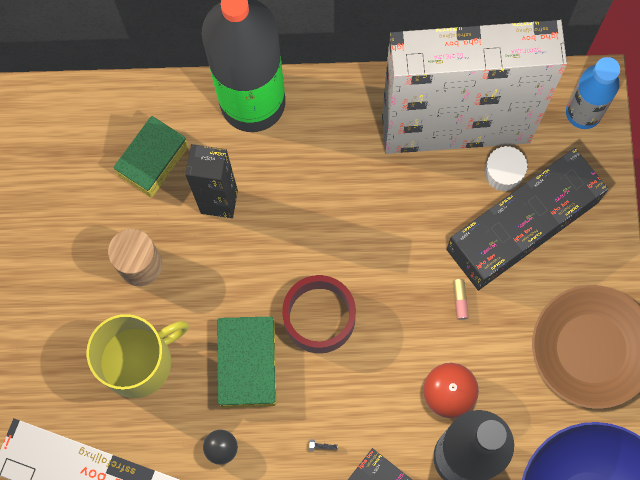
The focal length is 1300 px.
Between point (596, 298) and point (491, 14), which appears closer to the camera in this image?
point (596, 298)

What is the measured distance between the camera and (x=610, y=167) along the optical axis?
1.695 metres

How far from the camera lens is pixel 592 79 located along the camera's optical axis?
1585 millimetres

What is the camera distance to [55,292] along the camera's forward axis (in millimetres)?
1666

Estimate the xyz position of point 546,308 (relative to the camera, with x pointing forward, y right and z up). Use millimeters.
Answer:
(1629, 285, -86)

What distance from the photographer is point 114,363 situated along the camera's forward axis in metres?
1.639

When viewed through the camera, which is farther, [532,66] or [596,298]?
[596,298]

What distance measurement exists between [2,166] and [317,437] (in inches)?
21.49

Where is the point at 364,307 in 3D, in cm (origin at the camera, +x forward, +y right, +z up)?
(165.6, 5.7, -8.6)

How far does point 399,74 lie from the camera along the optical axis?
1.429 m

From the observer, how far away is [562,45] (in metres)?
1.434

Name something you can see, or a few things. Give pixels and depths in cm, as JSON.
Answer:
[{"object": "mug", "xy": [132, 354], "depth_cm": 164.1}, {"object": "bottle", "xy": [594, 94], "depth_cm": 159.7}]

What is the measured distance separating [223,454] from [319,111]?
0.469 m

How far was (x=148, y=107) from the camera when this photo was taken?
172.4cm

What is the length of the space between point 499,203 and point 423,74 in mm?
254

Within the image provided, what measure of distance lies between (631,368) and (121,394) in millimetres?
637

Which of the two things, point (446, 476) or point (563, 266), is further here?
point (563, 266)

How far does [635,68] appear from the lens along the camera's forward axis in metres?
2.658
